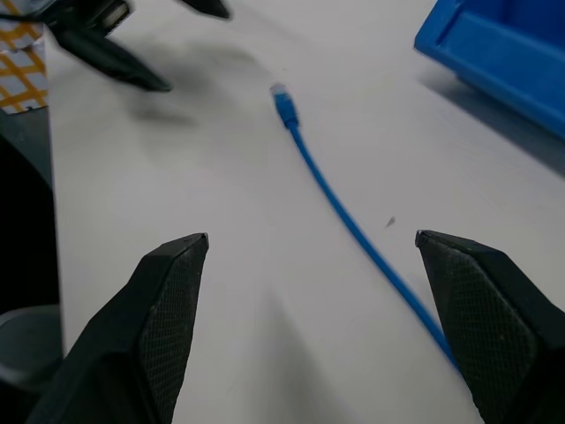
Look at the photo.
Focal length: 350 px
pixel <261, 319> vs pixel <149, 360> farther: pixel <261, 319>
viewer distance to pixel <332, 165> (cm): 19.5
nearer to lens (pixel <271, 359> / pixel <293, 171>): pixel <271, 359>
